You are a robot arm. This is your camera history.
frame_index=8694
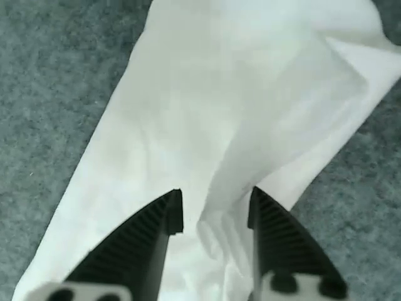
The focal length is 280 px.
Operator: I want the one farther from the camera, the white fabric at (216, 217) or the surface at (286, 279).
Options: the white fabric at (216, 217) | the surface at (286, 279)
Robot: the white fabric at (216, 217)
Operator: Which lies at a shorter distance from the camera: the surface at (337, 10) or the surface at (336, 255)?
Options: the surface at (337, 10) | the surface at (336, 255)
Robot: the surface at (337, 10)
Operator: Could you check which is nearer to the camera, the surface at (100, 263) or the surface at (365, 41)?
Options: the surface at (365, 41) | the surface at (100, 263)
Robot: the surface at (100, 263)
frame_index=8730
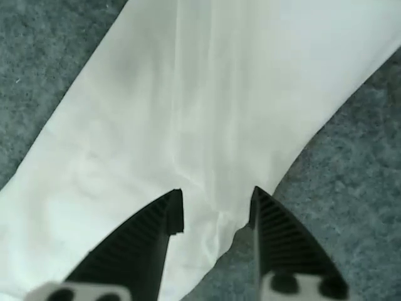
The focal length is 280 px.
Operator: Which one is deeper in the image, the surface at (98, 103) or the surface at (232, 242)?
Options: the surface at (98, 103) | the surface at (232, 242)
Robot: the surface at (232, 242)
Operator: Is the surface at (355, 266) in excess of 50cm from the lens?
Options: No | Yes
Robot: No
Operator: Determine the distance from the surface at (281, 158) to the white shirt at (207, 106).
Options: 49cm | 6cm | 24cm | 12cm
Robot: 6cm
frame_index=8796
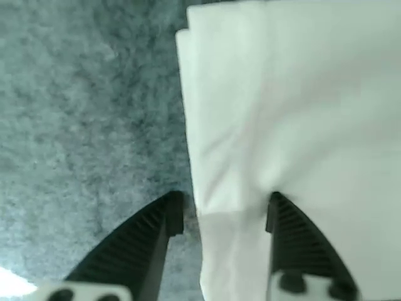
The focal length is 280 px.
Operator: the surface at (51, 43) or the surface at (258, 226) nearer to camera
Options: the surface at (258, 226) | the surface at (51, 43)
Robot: the surface at (51, 43)
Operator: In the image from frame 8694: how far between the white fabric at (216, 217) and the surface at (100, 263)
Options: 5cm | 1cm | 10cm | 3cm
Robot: 10cm
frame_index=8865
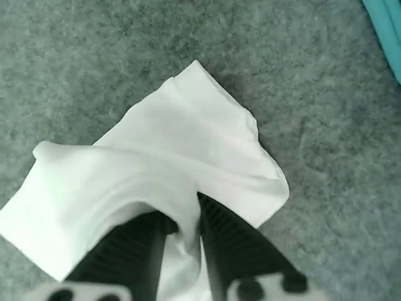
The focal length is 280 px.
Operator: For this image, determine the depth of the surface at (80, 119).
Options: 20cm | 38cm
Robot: 20cm
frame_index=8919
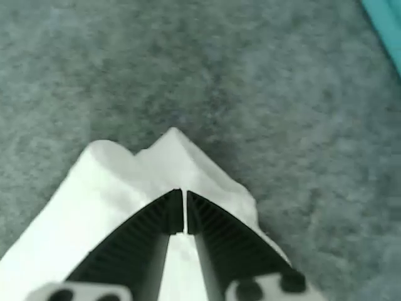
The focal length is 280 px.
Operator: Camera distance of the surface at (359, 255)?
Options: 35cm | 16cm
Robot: 16cm
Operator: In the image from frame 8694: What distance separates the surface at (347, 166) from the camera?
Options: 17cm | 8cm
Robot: 17cm
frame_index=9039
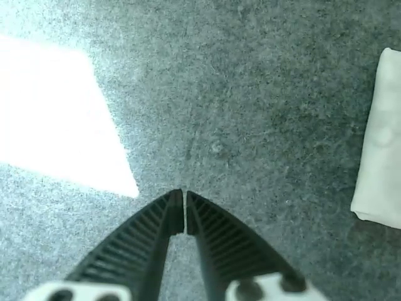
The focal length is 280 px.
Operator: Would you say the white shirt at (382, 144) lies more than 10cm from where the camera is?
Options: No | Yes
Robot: Yes
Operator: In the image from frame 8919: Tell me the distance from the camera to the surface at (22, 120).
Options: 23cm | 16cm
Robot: 16cm
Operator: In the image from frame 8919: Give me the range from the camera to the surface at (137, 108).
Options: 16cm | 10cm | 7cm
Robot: 16cm
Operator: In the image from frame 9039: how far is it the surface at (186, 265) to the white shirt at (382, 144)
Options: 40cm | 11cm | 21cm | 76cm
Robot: 21cm
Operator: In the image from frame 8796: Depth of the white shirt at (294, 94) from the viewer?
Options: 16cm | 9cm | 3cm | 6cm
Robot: 9cm
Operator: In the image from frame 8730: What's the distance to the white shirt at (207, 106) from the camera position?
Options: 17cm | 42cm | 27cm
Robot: 17cm
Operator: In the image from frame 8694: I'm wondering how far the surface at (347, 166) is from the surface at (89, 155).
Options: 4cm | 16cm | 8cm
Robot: 16cm
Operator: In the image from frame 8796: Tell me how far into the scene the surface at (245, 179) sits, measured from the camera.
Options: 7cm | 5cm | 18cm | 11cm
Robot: 11cm
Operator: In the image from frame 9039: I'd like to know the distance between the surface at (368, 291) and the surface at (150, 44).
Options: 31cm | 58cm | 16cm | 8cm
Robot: 31cm
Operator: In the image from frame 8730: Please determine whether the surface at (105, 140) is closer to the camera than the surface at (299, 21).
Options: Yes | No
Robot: No
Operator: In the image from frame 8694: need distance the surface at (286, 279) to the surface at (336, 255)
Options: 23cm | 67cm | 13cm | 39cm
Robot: 13cm
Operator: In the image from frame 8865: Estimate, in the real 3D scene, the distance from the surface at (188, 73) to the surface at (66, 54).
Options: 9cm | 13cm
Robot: 9cm
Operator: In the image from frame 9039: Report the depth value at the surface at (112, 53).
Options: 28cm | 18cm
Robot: 28cm
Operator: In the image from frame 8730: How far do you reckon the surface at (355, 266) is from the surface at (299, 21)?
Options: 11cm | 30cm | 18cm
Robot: 18cm
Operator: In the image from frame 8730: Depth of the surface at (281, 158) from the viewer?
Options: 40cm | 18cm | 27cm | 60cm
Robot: 18cm
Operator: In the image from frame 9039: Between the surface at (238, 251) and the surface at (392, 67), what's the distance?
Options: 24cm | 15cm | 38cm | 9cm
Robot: 24cm
